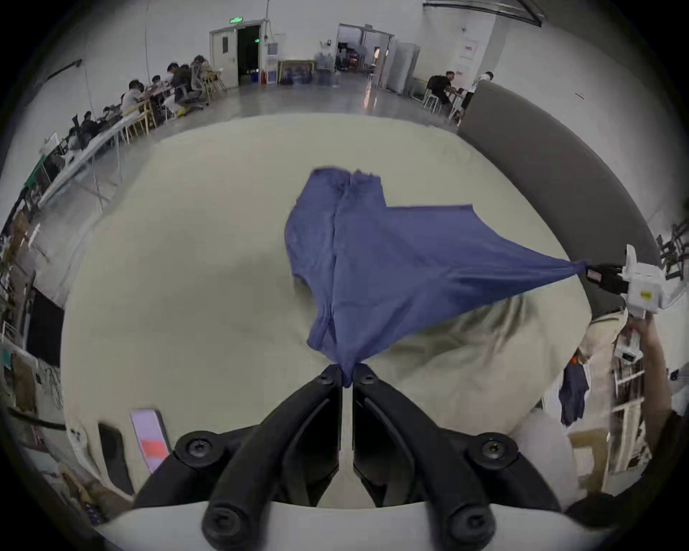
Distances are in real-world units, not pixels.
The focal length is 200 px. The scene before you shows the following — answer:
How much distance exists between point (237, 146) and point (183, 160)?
0.22 m

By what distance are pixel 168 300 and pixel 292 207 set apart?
1.082ft

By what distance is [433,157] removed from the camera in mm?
731

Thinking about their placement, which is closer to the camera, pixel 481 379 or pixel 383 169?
pixel 481 379

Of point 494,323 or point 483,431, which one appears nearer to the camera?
point 483,431

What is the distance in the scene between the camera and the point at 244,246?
37.1cm

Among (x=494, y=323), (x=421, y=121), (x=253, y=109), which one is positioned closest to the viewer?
(x=494, y=323)

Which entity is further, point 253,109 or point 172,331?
point 253,109

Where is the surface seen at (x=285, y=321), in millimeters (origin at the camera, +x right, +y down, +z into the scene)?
(-95, 72, 312)

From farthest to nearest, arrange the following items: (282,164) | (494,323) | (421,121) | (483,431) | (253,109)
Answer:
(421,121) > (253,109) > (282,164) > (494,323) > (483,431)

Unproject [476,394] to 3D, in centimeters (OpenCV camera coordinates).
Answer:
(24.2, 21.8, 28.5)

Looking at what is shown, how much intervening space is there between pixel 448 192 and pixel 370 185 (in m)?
0.30

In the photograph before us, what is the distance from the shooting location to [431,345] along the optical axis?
1.066 ft

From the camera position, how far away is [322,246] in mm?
342

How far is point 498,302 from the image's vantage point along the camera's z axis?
1.294 feet

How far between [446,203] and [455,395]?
52.0cm

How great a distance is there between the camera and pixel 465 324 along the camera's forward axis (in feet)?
1.17

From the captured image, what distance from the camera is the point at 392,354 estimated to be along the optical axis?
1.021 feet

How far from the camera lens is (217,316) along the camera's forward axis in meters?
0.30

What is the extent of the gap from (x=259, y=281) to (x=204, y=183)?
0.40 meters

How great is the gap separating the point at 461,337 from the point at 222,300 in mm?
442

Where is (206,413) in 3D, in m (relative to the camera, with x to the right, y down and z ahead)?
(-0.207, 0.206, 0.215)

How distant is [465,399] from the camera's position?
0.916 feet
